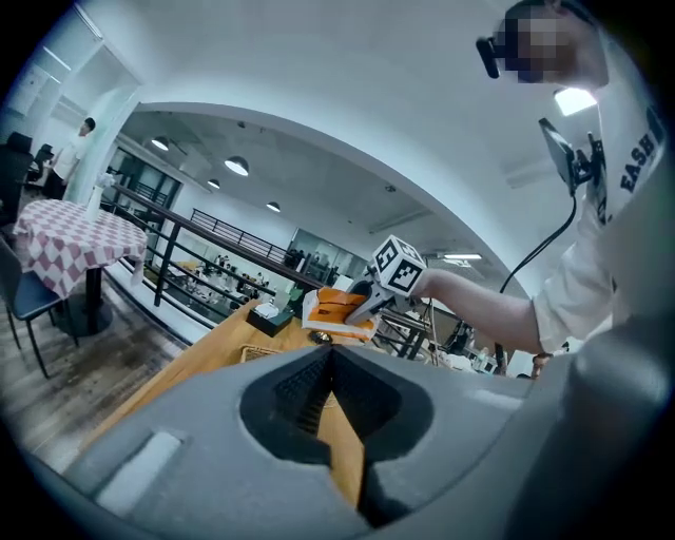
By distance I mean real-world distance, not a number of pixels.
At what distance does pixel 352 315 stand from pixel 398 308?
94 millimetres

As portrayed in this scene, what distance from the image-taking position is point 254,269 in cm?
637.3

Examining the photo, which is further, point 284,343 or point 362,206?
point 362,206

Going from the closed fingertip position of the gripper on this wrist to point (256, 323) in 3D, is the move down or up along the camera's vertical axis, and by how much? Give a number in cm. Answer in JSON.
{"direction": "down", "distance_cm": 20.0}

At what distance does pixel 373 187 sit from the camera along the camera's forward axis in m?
3.737

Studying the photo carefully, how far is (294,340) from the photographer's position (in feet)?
2.403

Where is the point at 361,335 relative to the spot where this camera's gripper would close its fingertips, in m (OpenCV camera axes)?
(0.051, 0.096, 0.216)

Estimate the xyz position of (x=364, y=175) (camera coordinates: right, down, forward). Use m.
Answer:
(0.723, -2.186, 3.454)

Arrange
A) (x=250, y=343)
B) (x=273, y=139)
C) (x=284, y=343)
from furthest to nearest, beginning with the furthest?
(x=273, y=139) → (x=284, y=343) → (x=250, y=343)

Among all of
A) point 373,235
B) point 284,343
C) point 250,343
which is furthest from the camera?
point 373,235

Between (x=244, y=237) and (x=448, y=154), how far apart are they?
276.46 inches

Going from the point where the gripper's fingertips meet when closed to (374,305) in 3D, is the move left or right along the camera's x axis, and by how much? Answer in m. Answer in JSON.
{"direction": "right", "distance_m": 0.071}

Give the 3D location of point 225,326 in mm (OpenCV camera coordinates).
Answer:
(-444, 242, 555)

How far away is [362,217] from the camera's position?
18.812 feet

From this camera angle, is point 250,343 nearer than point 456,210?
Yes

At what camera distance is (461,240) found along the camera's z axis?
379.7 centimetres

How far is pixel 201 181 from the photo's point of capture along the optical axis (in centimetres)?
447.7

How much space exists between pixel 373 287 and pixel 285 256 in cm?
655.2

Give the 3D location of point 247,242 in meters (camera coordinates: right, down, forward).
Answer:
(-3.656, -1.064, 6.208)

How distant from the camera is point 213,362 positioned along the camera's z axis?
36.4cm

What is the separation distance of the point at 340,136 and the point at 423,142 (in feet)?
3.112

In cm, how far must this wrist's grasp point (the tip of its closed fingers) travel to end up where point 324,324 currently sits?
20.6

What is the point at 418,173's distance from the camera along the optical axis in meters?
1.288

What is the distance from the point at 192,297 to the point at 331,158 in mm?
3729

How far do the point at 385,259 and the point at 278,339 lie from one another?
0.626m

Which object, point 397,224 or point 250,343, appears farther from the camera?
point 397,224

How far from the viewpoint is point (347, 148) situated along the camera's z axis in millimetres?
1212
